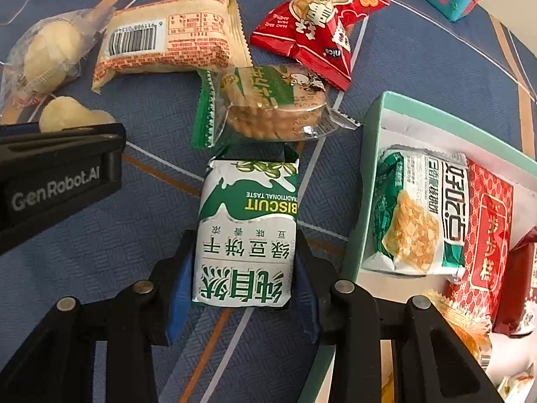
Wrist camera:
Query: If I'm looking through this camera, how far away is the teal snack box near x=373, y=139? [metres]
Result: 0.111 metres.
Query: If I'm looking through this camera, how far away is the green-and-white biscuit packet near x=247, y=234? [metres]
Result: 0.100 metres.
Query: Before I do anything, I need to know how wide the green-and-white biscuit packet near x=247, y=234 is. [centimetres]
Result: 3.9 centimetres.
